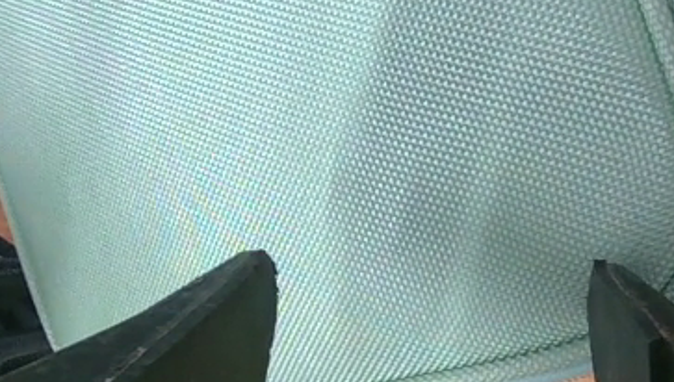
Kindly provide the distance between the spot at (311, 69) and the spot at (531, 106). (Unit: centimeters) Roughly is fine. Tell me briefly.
Roughly 5 centimeters in a straight line.
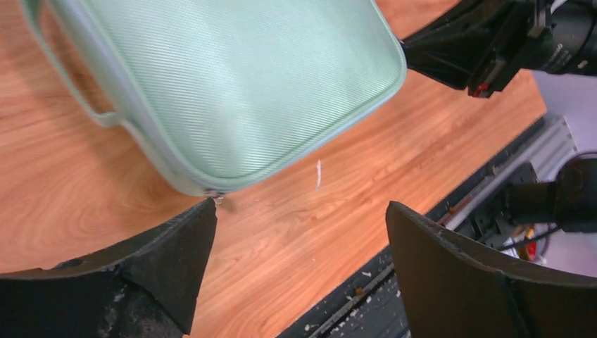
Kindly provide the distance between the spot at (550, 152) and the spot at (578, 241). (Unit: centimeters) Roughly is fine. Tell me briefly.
Roughly 18 centimeters in a straight line.
